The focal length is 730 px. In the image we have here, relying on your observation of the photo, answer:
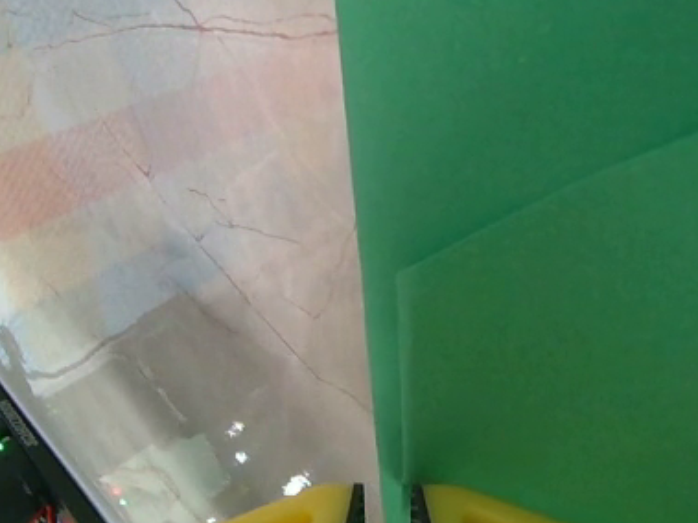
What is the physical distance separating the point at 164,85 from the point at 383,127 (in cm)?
4.7

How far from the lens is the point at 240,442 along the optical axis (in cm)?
14.9

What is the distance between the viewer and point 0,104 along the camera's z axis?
169 millimetres

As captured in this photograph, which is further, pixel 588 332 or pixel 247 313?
pixel 247 313

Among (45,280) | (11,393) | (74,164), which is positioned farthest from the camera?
(11,393)

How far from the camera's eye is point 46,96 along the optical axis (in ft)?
0.465

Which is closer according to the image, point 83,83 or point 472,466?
point 472,466

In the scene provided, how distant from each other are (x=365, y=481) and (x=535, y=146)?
73 millimetres

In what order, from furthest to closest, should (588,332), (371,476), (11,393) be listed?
(11,393), (371,476), (588,332)

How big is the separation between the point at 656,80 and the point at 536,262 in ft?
0.062

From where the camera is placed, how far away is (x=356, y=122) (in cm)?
7.0

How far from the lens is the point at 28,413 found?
16.84 inches

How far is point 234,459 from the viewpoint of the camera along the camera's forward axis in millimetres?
158

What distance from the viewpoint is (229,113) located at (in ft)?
0.301

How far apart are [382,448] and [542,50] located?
2.41 inches

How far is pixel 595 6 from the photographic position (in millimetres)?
46

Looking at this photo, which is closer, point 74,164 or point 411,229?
point 411,229

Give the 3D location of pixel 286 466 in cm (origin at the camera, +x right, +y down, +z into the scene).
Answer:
(-1.1, 3.8, 13.6)

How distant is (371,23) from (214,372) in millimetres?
95

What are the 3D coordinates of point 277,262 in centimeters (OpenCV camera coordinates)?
(-1.0, 0.0, 10.0)

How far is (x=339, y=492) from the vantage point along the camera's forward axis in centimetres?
8.6

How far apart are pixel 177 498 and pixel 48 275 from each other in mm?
77

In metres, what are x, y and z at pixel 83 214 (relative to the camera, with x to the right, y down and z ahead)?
(-0.057, -0.010, 0.158)
